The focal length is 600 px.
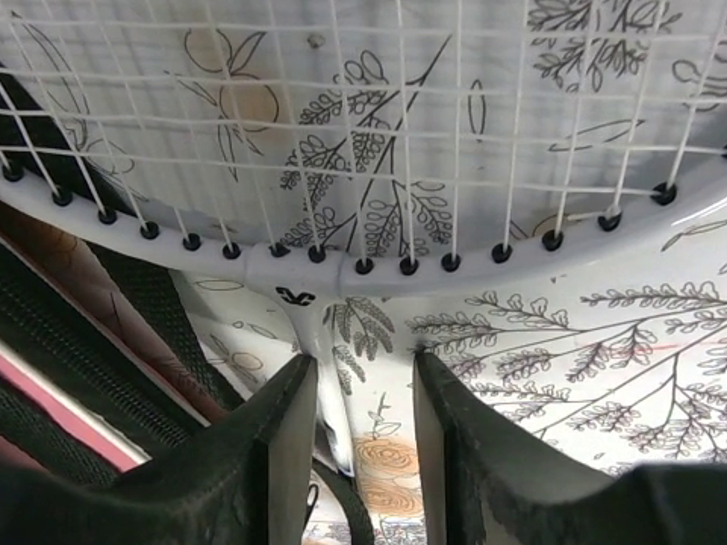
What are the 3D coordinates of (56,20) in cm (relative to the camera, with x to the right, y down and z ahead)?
(-5.0, -4.1, 9.8)

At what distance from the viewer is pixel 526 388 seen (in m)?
0.151

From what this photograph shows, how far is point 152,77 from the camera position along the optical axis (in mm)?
103

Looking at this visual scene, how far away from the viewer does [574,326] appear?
0.422ft

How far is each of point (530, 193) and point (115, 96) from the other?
0.249ft

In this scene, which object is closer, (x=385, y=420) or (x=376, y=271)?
(x=376, y=271)

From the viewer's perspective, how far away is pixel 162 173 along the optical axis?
0.120 meters

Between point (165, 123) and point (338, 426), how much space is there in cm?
10.6

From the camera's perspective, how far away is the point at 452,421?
97 millimetres

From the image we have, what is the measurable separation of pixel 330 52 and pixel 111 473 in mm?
137

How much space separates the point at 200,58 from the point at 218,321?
0.255 ft

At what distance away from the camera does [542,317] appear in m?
0.128

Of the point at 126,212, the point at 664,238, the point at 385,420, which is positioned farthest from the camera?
the point at 385,420

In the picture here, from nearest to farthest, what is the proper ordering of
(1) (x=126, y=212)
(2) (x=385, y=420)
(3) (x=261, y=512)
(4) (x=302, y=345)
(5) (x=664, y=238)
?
1. (3) (x=261, y=512)
2. (5) (x=664, y=238)
3. (1) (x=126, y=212)
4. (4) (x=302, y=345)
5. (2) (x=385, y=420)

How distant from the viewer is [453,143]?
10.0cm

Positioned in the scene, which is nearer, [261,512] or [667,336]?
[261,512]

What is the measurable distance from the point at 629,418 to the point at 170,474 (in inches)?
4.80

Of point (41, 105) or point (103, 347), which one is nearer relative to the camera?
point (41, 105)

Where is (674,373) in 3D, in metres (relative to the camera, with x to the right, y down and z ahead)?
(0.071, 0.023, 0.133)

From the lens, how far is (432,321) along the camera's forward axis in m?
0.138

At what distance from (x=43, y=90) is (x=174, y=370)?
80mm

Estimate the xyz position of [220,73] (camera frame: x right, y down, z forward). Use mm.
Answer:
(-24, -33, 99)

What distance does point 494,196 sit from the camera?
0.106 m
